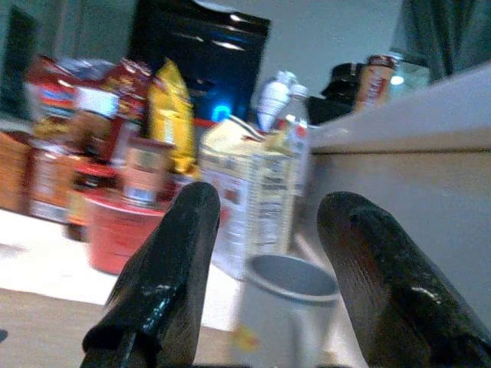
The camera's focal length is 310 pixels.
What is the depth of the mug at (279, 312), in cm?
22.6
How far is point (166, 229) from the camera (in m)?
0.071
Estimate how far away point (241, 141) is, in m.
0.463
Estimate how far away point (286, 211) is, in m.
0.422
